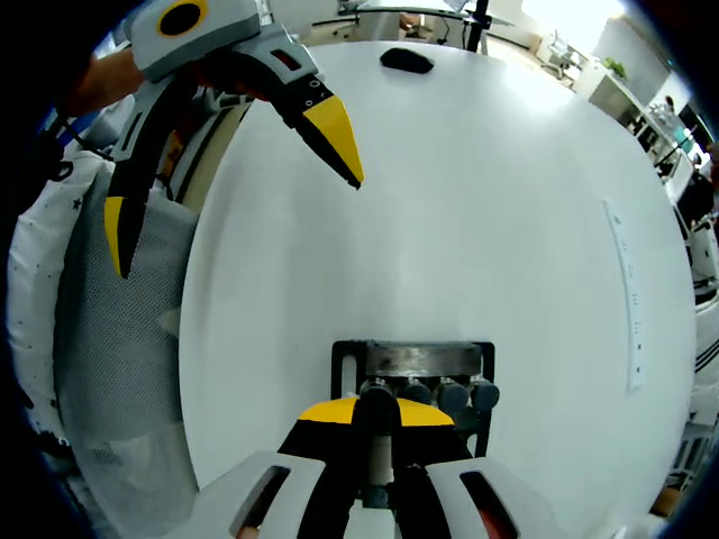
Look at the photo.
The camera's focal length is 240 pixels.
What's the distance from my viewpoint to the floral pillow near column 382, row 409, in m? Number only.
not visible
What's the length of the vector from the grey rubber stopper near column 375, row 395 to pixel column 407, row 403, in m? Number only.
0.020
